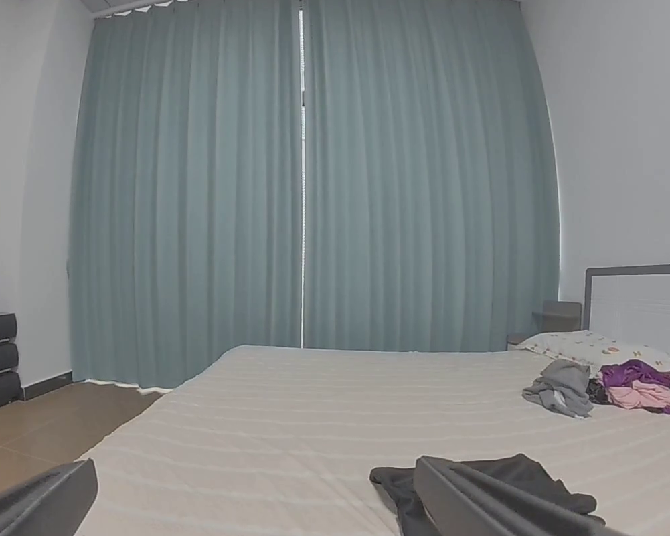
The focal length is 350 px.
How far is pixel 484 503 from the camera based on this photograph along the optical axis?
72 millimetres

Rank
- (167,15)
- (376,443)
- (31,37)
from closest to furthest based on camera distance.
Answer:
(376,443) < (31,37) < (167,15)

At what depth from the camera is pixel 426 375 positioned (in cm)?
128.2

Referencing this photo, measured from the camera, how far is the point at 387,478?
499mm

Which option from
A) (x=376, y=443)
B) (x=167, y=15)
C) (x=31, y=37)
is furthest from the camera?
(x=167, y=15)

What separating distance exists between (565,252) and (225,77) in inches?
96.76

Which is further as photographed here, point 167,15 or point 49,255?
point 167,15

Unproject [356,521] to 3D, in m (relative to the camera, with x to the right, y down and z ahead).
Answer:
(0.044, 0.345, 0.413)

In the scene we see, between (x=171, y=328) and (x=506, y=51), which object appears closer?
(x=171, y=328)

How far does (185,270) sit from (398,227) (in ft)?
4.351

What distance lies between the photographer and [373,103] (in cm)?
213.1

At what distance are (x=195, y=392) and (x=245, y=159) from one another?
5.122 ft

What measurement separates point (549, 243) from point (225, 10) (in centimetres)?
270.6

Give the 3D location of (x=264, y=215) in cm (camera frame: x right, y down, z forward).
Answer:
(-41.5, -31.8, 205.8)

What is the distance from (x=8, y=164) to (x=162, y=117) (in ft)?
3.486

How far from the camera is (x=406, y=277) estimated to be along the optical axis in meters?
2.095

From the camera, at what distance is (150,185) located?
202.5 centimetres

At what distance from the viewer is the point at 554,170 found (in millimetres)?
2198

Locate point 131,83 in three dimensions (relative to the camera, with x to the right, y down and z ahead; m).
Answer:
(-1.374, -1.357, 2.047)

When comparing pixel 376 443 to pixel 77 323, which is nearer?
pixel 376 443

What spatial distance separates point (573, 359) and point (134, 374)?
2.456 m

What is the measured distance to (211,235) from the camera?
2033mm

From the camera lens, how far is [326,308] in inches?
80.93
